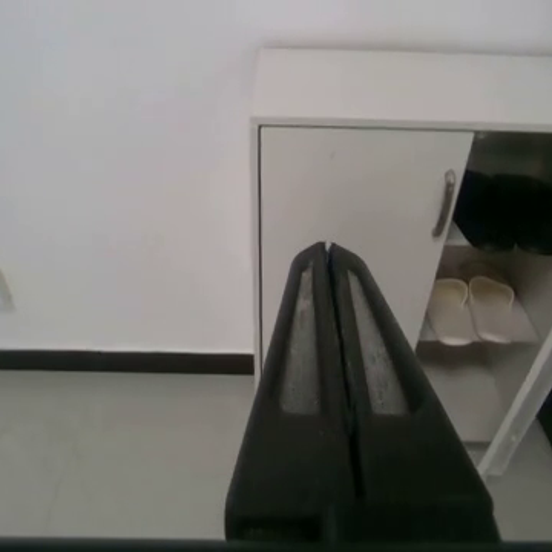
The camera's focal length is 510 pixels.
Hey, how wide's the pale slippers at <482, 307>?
8.4 centimetres.
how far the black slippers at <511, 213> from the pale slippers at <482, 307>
22.2 centimetres.
